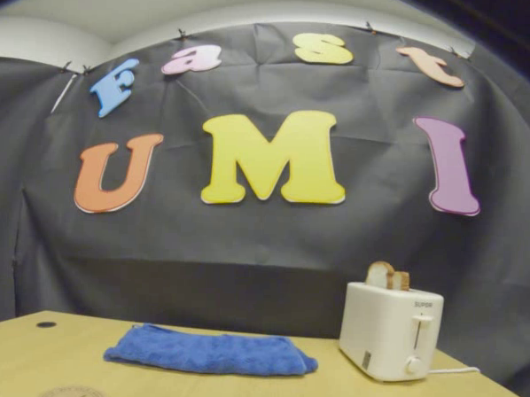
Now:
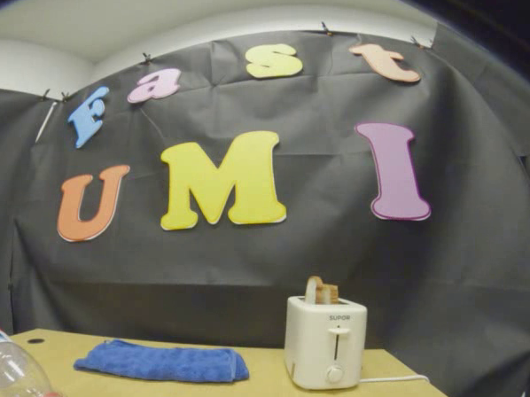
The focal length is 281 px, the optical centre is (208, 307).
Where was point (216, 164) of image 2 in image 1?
[268, 138]
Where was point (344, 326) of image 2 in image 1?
[426, 314]
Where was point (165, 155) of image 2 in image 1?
[208, 125]
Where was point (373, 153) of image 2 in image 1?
[430, 146]
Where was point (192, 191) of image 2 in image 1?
[240, 164]
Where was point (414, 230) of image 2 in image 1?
[463, 226]
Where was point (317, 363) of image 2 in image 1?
[398, 353]
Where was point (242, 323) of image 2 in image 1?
[286, 310]
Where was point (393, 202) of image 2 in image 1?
[449, 196]
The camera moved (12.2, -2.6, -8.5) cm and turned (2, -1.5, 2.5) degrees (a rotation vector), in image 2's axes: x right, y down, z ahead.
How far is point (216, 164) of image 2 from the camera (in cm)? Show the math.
Same point in image 1: (268, 138)
Lens distortion: too large to triangulate
Depth by eye: about 67.9 cm
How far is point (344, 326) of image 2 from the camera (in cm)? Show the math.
Same point in image 1: (426, 314)
Lens distortion: too large to triangulate
Depth by eye: about 40.7 cm
